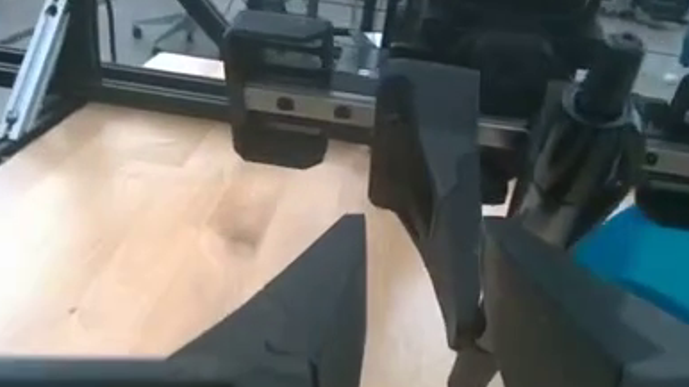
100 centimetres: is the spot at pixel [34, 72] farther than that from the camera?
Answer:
no
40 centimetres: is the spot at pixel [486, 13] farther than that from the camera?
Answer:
no
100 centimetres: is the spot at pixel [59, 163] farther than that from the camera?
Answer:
no
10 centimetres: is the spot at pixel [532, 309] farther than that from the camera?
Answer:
no
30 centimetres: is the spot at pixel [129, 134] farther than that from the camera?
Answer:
yes
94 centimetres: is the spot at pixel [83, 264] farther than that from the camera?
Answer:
no
